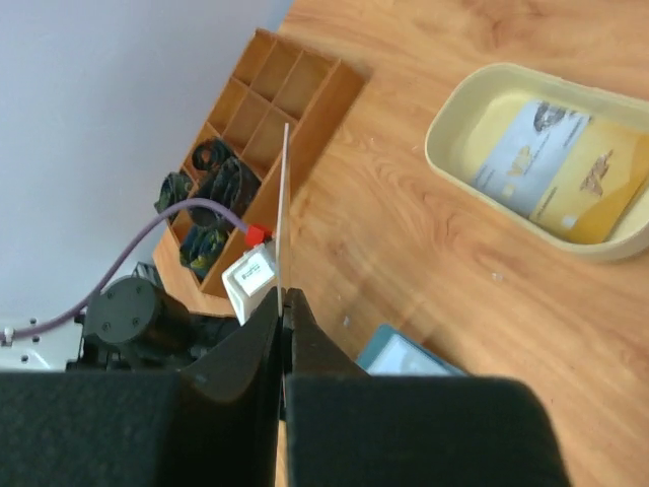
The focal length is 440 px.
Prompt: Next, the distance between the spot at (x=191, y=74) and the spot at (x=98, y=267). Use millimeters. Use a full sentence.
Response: The distance separating the spot at (x=191, y=74) and the spot at (x=98, y=267) is roughly 407 millimeters.

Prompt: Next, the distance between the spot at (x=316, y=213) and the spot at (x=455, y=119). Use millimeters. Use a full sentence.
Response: The distance separating the spot at (x=316, y=213) and the spot at (x=455, y=119) is roughly 203 millimeters.

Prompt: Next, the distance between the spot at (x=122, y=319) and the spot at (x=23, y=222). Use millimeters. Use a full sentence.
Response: The distance separating the spot at (x=122, y=319) and the spot at (x=23, y=222) is roughly 533 millimeters.

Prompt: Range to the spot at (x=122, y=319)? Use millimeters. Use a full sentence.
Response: The spot at (x=122, y=319) is at a depth of 336 millimeters.

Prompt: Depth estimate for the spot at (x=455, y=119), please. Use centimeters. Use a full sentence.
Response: Measured from the camera, the spot at (x=455, y=119) is 39.7 centimeters away.

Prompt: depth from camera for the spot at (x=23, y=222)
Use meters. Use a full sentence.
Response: The spot at (x=23, y=222) lies at roughly 0.720 meters from the camera.

